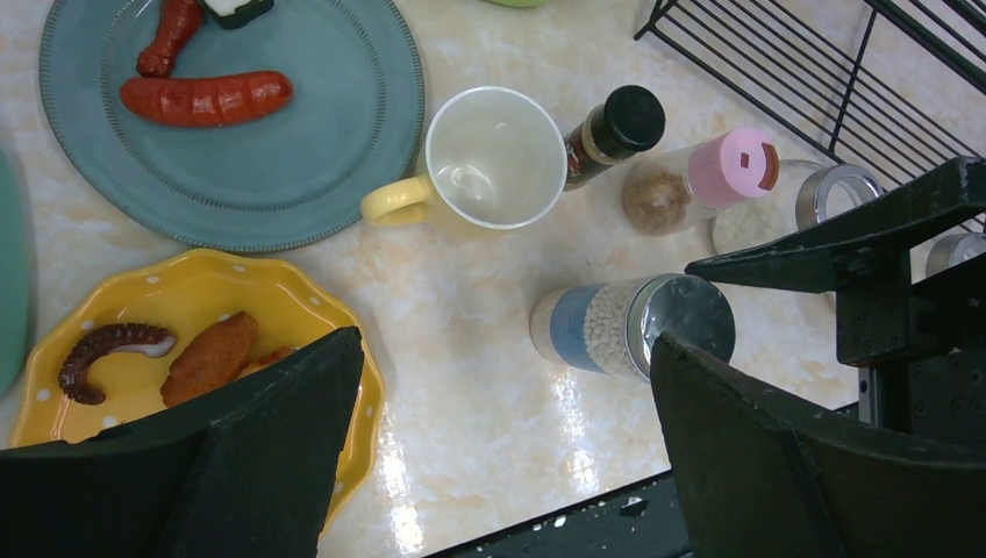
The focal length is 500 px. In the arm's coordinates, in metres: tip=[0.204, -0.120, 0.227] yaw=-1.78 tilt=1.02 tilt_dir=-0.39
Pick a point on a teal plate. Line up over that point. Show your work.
Teal plate: pixel (255, 186)
Going straight down, the gripper lands at: (414, 341)
Gap right in the picture ≈ -0.107 m
Gap up in the picture ≈ 0.101 m
Picture right, in the arm's axes = (cos(yaw), sin(yaw)) = (cos(-1.78), sin(-1.78)) = (-0.208, -0.978)
Picture up, in the arm's axes = (-sin(yaw), cos(yaw)) = (0.978, -0.208)
Move = gap right × picture right + gap up × picture up = -0.107 × (-0.208, -0.978) + 0.101 × (0.978, -0.208) = (0.121, 0.084) m
New position = tip + move = (0.204, -0.120) + (0.121, 0.084) = (0.325, -0.036) m
Distance to move = √(0.121² + 0.084²) = 0.147 m
Lined up to begin with (within 0.02 m)? 0.147 ≥ 0.02, so no
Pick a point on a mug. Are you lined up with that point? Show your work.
Mug: pixel (487, 185)
Going straight down, the gripper lands at: (414, 341)
Gap right in the picture ≈ 0.050 m
Gap up in the picture ≈ 0.116 m
Picture right, in the arm's axes = (cos(yaw), sin(yaw)) = (cos(-1.78), sin(-1.78)) = (-0.208, -0.978)
Picture up, in the arm's axes = (-sin(yaw), cos(yaw)) = (0.978, -0.208)
Move = gap right × picture right + gap up × picture up = 0.050 × (-0.208, -0.978) + 0.116 × (0.978, -0.208) = (0.103, -0.073) m
New position = tip + move = (0.204, -0.120) + (0.103, -0.073) = (0.307, -0.193) m
Distance to move = √(0.103² + (-0.073)²) = 0.126 m
Lined up (within 0.02 m)? 0.126 ≥ 0.02, so no
